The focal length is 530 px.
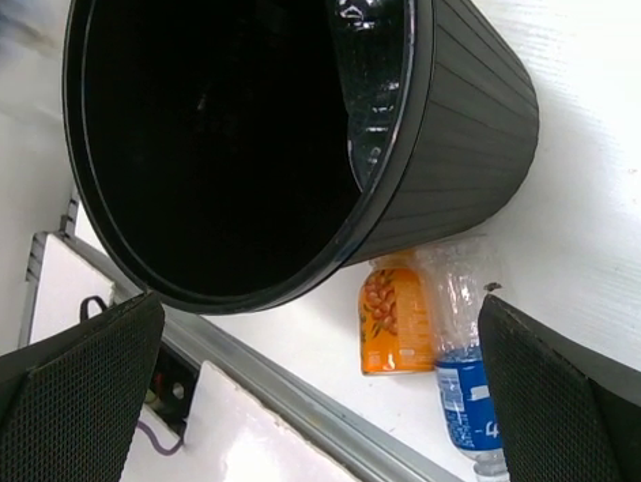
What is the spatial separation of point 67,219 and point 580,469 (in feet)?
3.076

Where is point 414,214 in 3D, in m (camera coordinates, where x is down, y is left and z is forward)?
(-0.013, -0.048, 0.271)

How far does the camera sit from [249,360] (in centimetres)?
62.9

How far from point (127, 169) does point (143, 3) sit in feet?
0.333

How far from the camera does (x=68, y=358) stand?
3.91 inches

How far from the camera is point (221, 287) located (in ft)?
0.930

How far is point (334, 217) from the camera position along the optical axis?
1.462ft

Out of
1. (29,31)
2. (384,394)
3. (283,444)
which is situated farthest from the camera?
(29,31)

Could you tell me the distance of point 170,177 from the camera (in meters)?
0.358

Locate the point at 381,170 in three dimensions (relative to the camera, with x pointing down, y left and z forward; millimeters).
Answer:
(-26, -23, 200)

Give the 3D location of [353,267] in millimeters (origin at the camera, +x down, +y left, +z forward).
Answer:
(26, -33, 529)

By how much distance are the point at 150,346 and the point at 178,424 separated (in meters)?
0.609

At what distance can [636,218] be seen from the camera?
0.377m

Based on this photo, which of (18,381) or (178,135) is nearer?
(18,381)

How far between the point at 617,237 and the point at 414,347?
17.5cm

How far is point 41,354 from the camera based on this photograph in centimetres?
9.8

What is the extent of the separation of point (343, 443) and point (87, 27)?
438 mm

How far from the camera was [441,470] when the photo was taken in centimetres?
48.3

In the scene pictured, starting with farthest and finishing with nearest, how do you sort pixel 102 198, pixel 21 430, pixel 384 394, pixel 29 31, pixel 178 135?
1. pixel 29 31
2. pixel 384 394
3. pixel 178 135
4. pixel 102 198
5. pixel 21 430

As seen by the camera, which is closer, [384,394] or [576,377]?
[576,377]

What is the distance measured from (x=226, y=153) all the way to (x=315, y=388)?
11.26 inches

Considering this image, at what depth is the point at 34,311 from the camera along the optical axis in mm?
915
